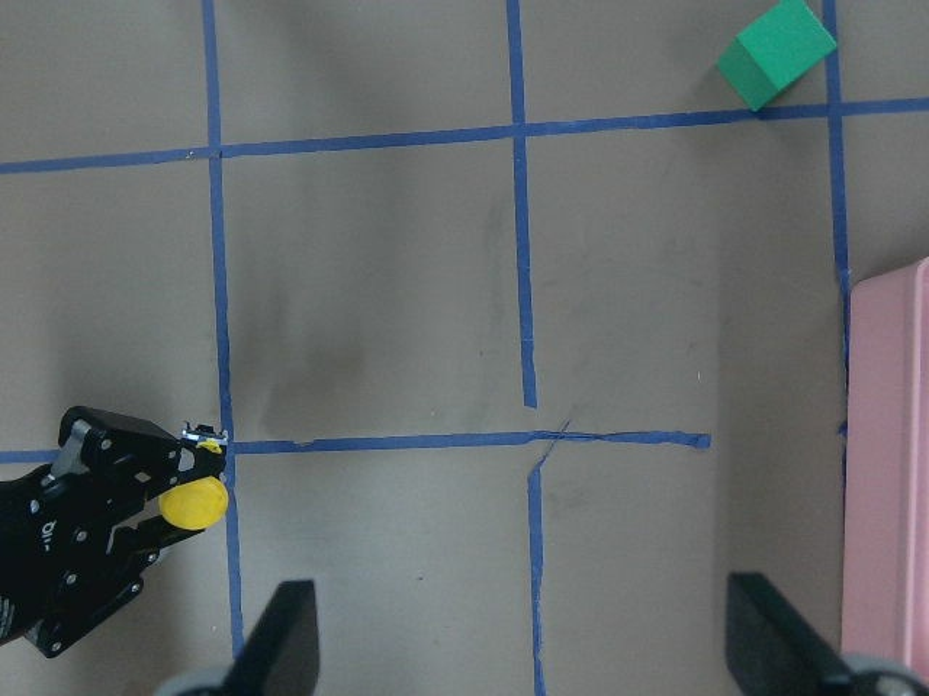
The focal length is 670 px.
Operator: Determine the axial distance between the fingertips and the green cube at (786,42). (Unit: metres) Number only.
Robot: 0.318
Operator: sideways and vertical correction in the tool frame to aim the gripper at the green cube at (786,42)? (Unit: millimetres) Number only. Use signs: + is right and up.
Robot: 199, 233
